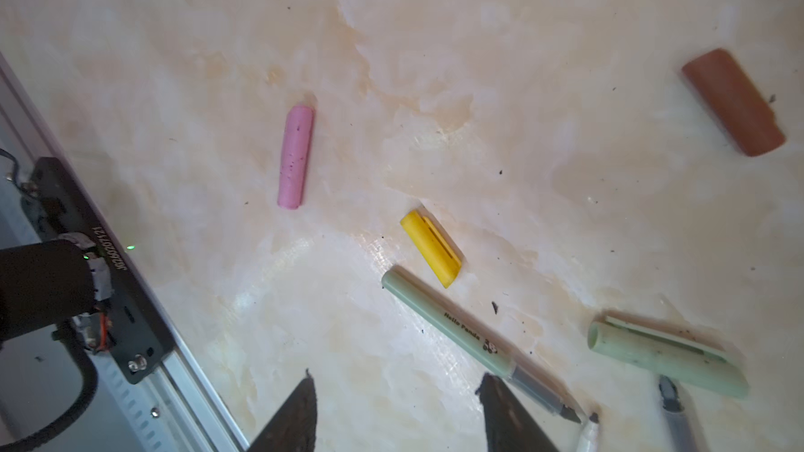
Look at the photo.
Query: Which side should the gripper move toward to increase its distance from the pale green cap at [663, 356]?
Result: Left.
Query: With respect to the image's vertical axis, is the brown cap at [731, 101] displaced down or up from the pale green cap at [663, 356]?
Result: Up.
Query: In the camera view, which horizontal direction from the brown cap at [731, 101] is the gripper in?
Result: Left.
